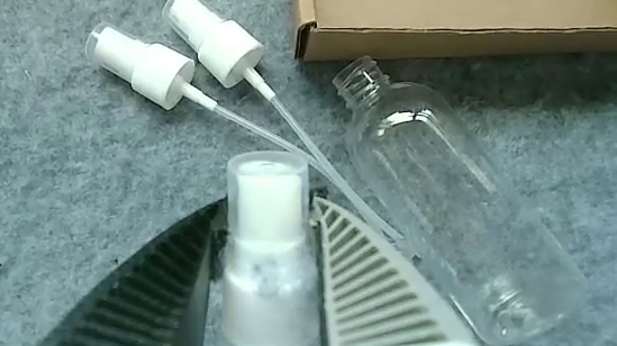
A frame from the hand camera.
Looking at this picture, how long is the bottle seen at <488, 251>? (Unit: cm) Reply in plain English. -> Best guess, 13.1 cm.
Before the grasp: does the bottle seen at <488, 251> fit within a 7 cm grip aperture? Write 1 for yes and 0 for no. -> 1
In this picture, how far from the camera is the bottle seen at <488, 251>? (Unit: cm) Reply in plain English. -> About 20.5 cm.
